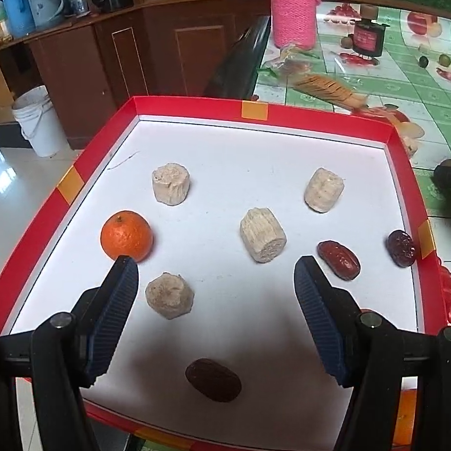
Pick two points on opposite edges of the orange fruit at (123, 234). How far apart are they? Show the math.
Real size ~ 3.2 cm
Edge pixels: (100, 232), (153, 238)
Size in pixels = sqrt((153 - 100)**2 + (238 - 232)**2) = 53 px
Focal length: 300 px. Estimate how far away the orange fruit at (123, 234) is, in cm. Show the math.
Distance from the camera = focal length * real size / size in pixels = 300 * 3.2 / 53 = 18.1 cm
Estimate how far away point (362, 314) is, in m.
0.074
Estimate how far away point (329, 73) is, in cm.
39.7
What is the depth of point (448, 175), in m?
0.201
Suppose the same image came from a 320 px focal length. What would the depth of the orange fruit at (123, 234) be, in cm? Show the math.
Distance from the camera = focal length * real size / size in pixels = 320 * 3.2 / 53 = 19.3 cm
